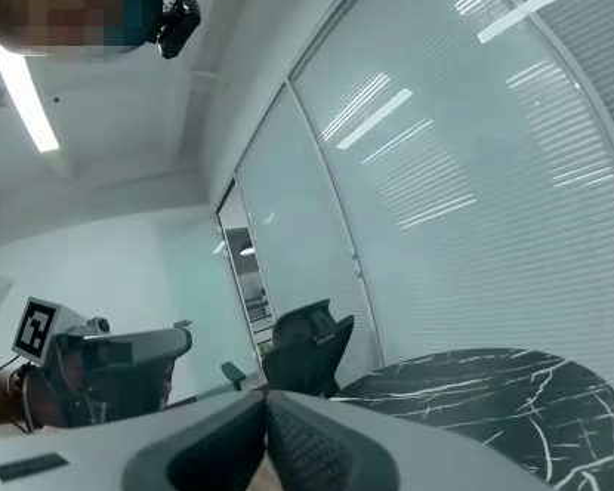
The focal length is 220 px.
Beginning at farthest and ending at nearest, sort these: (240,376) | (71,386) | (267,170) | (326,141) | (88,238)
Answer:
1. (88,238)
2. (267,170)
3. (326,141)
4. (240,376)
5. (71,386)

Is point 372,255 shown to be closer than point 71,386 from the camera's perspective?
No

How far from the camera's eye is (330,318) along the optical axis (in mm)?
944

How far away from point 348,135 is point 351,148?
6.5cm

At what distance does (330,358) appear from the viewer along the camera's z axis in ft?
3.223

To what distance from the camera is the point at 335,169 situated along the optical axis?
1148mm

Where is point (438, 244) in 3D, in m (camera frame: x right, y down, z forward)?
(0.483, -0.013, 0.792)

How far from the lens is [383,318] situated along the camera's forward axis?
102.7 cm

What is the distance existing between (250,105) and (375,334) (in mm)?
1858

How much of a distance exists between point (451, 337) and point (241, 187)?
1.966 m

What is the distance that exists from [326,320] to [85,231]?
2916 millimetres

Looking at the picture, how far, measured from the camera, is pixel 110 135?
202.2cm

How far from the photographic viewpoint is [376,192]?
0.981 m

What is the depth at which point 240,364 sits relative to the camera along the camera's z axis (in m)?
2.416

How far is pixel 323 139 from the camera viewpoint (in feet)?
3.839

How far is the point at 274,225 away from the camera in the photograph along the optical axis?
5.538ft

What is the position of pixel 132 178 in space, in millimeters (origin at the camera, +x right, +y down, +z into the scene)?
(-2295, -1010, 2434)

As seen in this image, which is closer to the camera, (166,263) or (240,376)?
(240,376)

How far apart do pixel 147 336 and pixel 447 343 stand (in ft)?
3.218

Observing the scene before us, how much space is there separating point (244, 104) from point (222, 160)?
0.740 meters

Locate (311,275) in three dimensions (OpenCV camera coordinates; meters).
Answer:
(0.031, 0.190, 1.404)

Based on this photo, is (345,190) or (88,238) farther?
(88,238)

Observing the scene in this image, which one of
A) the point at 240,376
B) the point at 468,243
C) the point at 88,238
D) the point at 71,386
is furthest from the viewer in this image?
the point at 88,238
